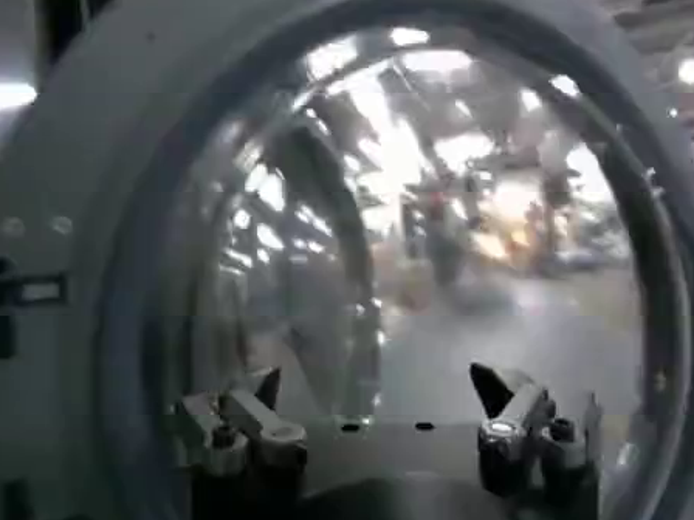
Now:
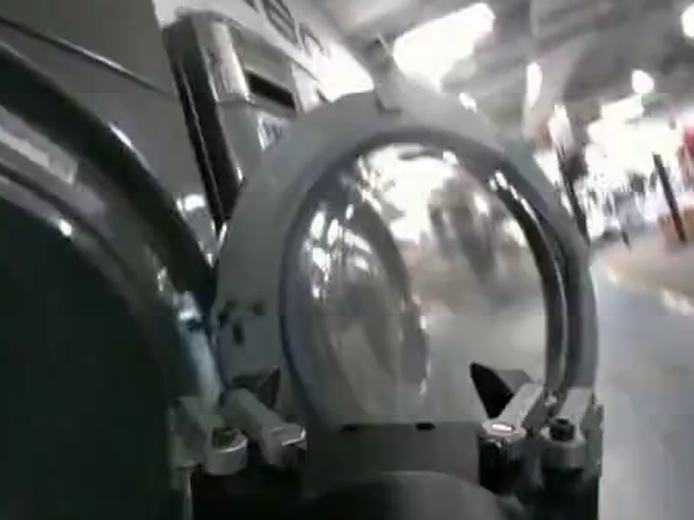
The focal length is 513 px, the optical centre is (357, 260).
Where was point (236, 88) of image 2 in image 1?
out of view
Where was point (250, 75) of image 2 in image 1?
out of view
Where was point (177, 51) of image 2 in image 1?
out of view
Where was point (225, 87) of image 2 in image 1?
out of view
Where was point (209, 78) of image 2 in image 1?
out of view
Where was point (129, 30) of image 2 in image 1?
out of view
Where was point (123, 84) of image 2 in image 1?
out of view
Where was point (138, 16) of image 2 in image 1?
out of view
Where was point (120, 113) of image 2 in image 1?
out of view
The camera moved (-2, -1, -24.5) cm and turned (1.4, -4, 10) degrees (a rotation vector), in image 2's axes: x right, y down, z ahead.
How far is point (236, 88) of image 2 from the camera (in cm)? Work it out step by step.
In image 1: out of view, so can't triangulate
Estimated depth ≈ 72.1 cm
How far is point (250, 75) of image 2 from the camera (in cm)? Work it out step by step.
In image 1: out of view, so can't triangulate
Estimated depth ≈ 76.2 cm
